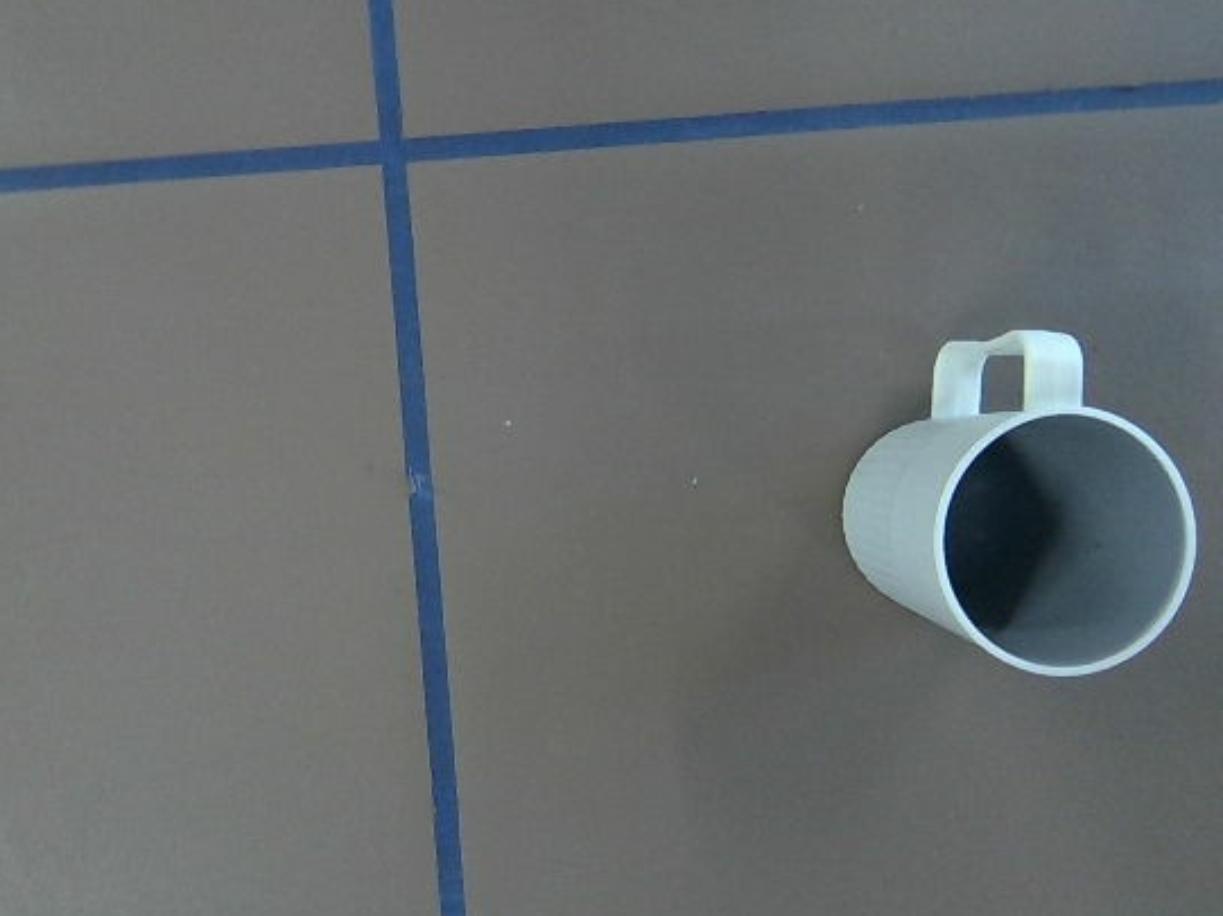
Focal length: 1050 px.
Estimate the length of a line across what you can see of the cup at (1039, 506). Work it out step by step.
True size ≈ 8.4 cm
Edges: (950, 630), (1108, 413)
Apparent size = √((1108 - 950)² + (630 - 413)²) = 268 px
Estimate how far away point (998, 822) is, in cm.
42.1
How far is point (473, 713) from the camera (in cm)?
42.0
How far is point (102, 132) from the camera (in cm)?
42.0
